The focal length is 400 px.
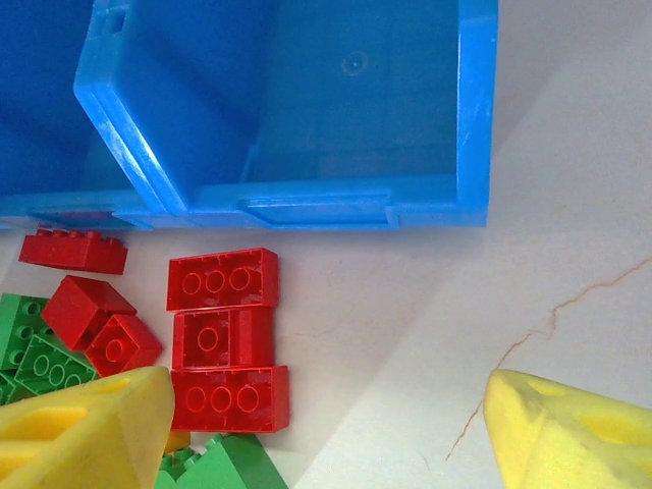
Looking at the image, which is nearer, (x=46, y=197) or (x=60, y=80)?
(x=46, y=197)

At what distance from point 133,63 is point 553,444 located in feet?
0.63

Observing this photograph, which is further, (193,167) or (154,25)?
(193,167)

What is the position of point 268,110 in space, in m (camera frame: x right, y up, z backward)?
(-0.037, 0.089, -0.265)

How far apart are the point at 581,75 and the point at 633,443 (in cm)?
20.2

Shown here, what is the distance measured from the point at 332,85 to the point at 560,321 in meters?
0.19

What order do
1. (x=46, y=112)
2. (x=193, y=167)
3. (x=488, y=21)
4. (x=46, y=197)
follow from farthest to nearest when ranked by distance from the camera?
(x=46, y=112)
(x=46, y=197)
(x=193, y=167)
(x=488, y=21)

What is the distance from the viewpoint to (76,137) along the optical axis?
303 mm

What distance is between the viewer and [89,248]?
0.26 m

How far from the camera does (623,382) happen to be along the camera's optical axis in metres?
0.17

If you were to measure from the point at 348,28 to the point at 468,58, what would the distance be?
16.6 cm

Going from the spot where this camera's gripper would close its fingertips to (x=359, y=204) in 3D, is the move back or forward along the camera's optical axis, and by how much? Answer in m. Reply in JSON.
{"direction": "forward", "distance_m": 0.082}

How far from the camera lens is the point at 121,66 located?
16.2 cm

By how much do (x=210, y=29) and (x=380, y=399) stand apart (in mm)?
216

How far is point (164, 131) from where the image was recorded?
0.18 metres

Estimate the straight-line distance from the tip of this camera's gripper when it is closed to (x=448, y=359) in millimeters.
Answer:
122

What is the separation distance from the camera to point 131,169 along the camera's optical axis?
0.19m

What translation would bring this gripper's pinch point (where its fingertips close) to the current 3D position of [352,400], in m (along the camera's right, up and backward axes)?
(0.014, -0.048, -0.114)

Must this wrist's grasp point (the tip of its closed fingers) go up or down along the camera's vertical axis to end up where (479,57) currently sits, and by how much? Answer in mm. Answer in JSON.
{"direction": "up", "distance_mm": 90}

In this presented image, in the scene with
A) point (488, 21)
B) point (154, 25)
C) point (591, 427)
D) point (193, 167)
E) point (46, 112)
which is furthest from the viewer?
point (46, 112)

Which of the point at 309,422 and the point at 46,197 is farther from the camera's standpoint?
the point at 46,197

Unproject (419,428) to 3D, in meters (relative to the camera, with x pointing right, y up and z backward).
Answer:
(0.047, -0.090, -0.195)

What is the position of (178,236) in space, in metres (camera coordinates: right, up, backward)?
(-0.098, 0.005, -0.271)

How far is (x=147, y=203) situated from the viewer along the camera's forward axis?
0.667ft

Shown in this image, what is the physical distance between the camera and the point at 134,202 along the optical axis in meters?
0.21

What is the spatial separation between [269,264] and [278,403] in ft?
0.24

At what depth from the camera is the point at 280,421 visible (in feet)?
0.67
